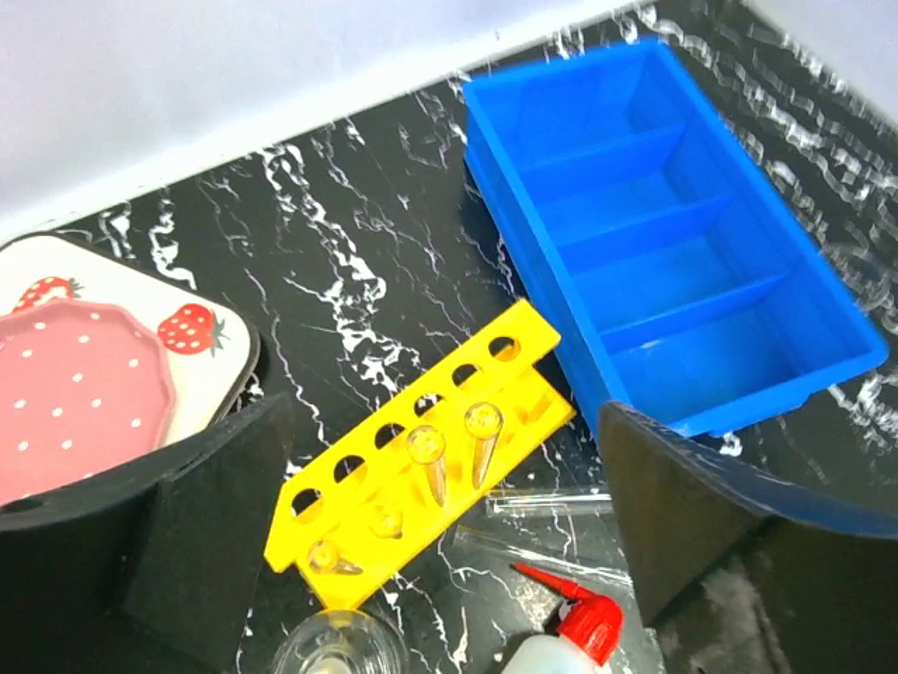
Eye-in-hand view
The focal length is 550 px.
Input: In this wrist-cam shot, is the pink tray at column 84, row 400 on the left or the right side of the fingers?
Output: Left
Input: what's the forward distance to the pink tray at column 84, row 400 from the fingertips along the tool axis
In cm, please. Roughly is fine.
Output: 16cm
